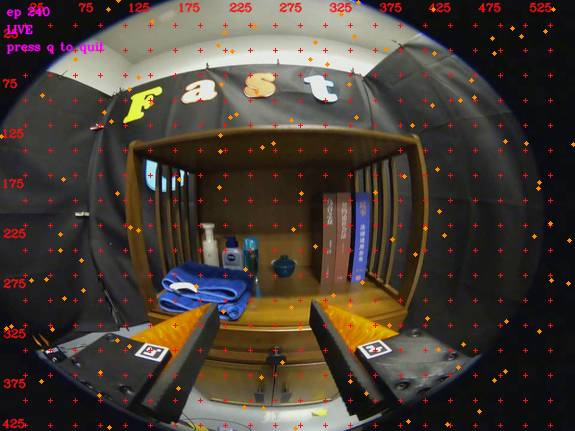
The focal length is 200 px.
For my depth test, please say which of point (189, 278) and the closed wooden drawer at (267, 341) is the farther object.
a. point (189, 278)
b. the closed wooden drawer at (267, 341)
a

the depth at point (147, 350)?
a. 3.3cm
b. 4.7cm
b

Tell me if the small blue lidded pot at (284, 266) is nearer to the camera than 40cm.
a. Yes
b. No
b

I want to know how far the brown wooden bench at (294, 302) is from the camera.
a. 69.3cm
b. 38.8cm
b

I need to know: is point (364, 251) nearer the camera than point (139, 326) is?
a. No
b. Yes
b

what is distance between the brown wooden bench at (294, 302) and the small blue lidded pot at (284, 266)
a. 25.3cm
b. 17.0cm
b

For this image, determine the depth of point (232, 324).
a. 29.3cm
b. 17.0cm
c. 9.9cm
a

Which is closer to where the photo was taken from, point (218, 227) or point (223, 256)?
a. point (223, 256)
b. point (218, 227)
a

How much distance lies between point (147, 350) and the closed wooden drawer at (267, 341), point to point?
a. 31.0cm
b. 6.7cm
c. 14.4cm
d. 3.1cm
a

